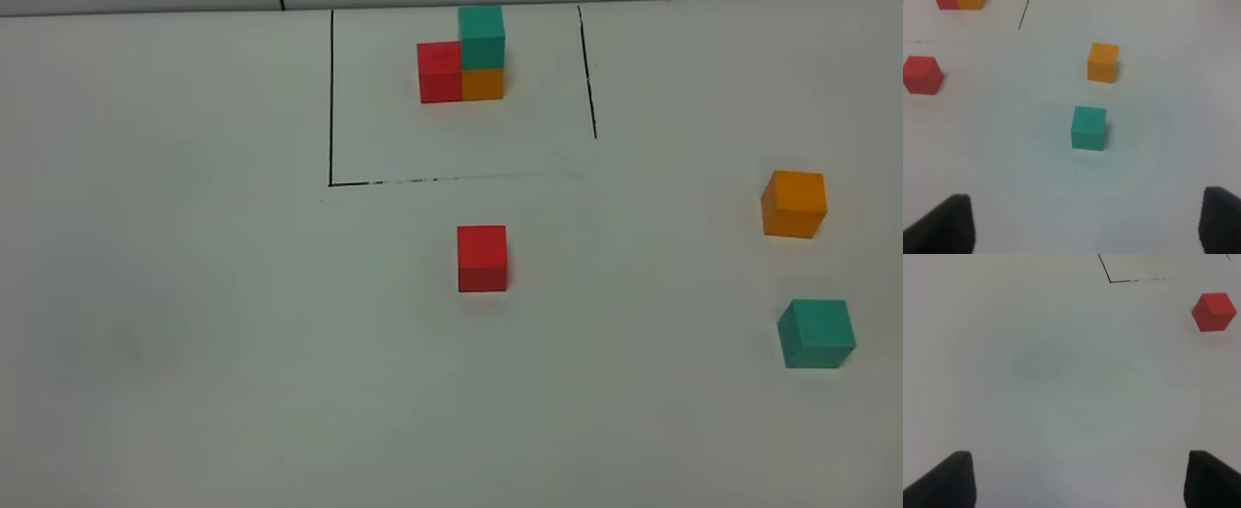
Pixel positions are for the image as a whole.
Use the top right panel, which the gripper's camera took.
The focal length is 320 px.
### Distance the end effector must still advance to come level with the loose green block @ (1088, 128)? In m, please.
0.259 meters

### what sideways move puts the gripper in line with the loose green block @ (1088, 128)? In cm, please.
right: 1.8 centimeters

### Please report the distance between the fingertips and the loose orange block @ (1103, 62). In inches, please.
14.2 inches

